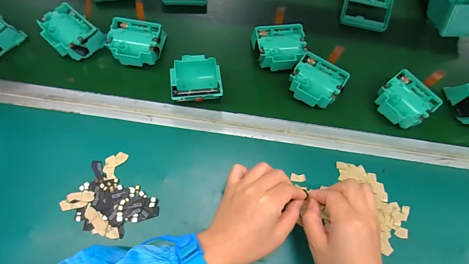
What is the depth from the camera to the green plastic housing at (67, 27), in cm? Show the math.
Opposite edges: (48, 12), (92, 54)
Real span parallel to the image plane ≈ 9.6 cm
Span in the image = √((92 - 48)² + (54 - 12)²) = 61 px
Focal length ≈ 280 px
Depth = focal length × real span / span in the image = 280 × 9.6 / 61 = 44.1 cm
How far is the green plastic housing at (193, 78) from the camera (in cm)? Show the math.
Opposite edges: (170, 78), (221, 78)
Real span parallel to the image plane ≈ 7.7 cm
Span in the image = 221 - 170 = 51 px
Depth = focal length × real span / span in the image = 280 × 7.7 / 51 = 42.3 cm
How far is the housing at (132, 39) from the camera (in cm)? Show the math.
Opposite edges: (105, 41), (165, 41)
Real span parallel to the image plane ≈ 9.4 cm
Span in the image = 165 - 105 = 60 px
Depth = focal length × real span / span in the image = 280 × 9.4 / 60 = 43.9 cm
